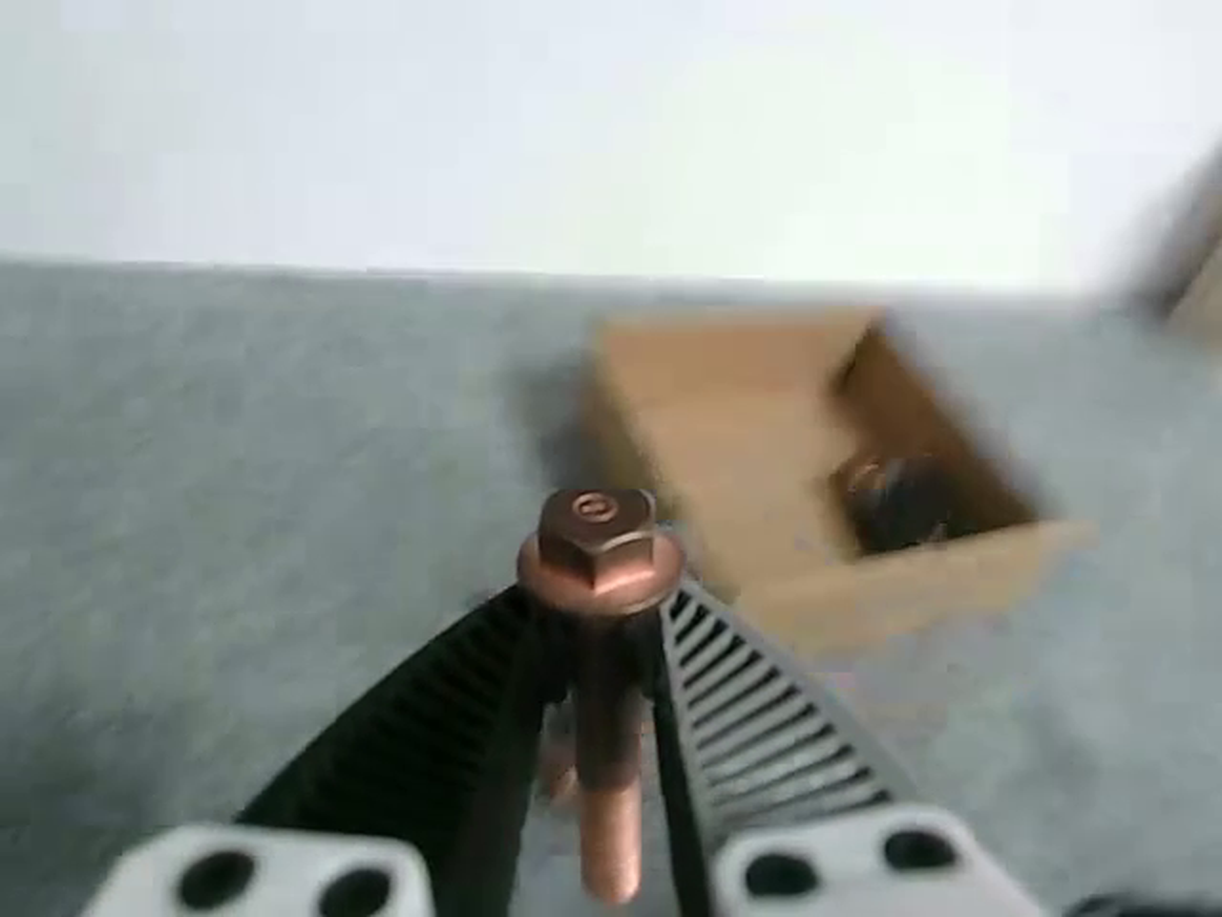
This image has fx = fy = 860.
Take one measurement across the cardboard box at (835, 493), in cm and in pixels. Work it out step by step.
True size ≈ 17.1 cm
Endpoints: (664, 321), (955, 614)
Apparent size = √((955 - 664)² + (614 - 321)²) = 413 px
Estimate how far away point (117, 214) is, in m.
0.41
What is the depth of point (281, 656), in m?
0.29
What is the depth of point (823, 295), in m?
0.54
